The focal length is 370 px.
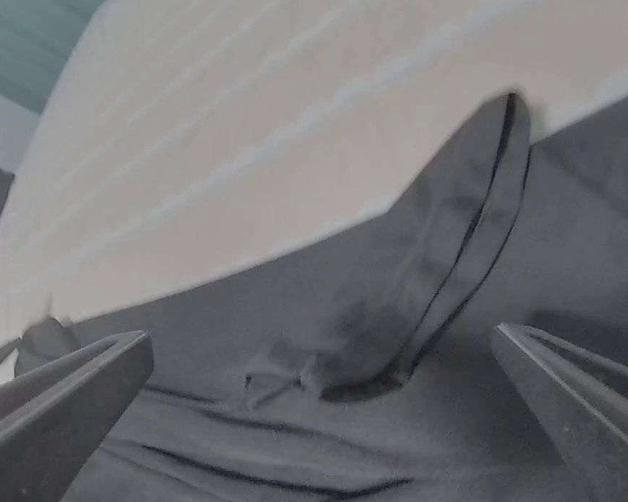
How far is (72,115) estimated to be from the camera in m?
0.659

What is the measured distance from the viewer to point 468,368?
0.125 meters

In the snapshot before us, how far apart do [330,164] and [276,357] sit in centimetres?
9.9

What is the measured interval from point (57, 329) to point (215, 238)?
0.241 metres

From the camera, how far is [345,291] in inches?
6.48

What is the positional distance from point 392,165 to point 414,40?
75mm

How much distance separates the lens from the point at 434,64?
16.5 centimetres

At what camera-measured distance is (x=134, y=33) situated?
22.00 inches

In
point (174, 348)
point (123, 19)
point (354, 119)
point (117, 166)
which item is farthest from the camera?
point (123, 19)

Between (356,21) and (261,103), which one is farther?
(261,103)

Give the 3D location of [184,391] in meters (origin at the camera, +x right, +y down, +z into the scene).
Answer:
(-0.074, 0.084, 0.213)

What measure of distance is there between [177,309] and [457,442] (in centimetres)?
17.8

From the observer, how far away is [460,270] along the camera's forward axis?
13.6 cm

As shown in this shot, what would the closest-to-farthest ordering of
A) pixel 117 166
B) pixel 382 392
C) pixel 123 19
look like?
pixel 382 392
pixel 117 166
pixel 123 19

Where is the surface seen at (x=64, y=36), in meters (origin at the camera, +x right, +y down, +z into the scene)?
(-1.345, -1.048, 1.509)

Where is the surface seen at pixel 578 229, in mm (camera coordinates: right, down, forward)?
(90, -3, 113)

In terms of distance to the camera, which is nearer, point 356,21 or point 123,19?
point 356,21

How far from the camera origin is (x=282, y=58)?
0.246 metres

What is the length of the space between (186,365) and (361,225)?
0.134 m

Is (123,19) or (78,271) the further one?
(123,19)

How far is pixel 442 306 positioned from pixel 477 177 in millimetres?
50

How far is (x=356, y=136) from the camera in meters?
0.186

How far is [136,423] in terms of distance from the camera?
0.768 ft
